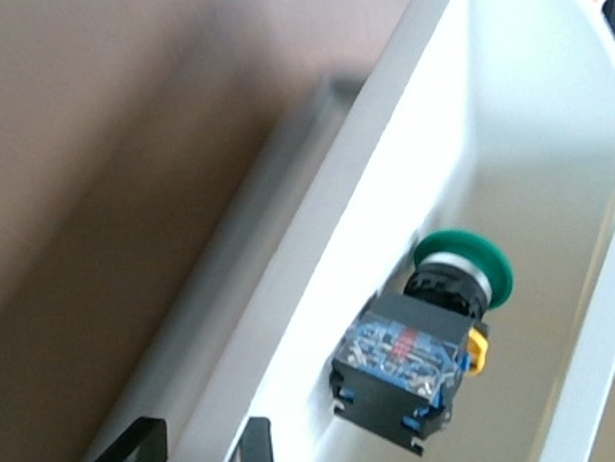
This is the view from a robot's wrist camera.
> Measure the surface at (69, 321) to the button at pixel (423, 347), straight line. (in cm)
11.7
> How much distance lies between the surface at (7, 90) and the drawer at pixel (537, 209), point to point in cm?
20.8
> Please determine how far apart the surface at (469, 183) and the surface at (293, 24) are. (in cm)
10.2
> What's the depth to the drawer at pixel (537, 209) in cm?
26.8
